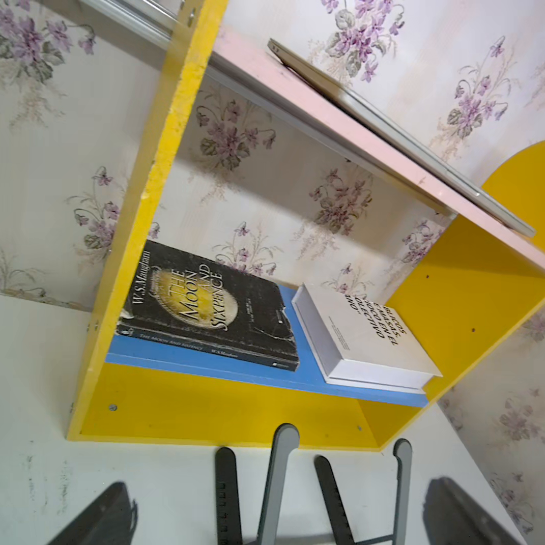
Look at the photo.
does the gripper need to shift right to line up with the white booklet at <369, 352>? yes
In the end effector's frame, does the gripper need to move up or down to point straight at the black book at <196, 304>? down
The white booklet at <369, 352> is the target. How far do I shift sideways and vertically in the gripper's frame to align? 121 mm to the right / 192 mm down
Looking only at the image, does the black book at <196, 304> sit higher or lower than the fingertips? higher
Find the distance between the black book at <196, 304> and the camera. about 413 mm
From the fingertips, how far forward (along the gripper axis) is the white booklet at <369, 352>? about 340 mm
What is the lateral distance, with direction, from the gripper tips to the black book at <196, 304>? 105 mm to the left
